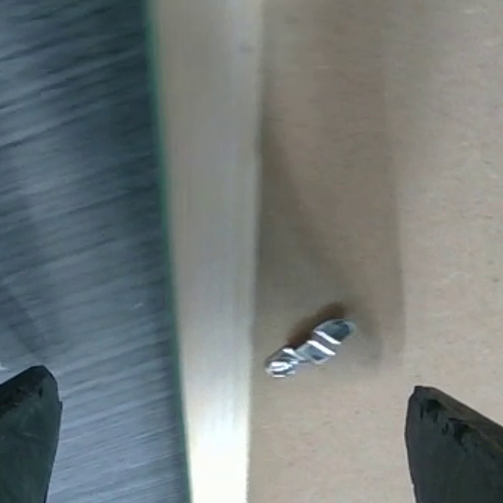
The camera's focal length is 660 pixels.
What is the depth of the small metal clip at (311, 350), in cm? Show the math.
Real size ≈ 2.5 cm
Opposite edges: (271, 375), (353, 324)
Size in pixels = sqrt((353 - 271)^2 + (375 - 324)^2) = 97 px
Depth = focal length * real size / size in pixels = 660 * 2.5 / 97 = 17.0 cm
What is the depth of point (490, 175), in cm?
13.7
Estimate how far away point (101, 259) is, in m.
0.136
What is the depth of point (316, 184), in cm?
13.1
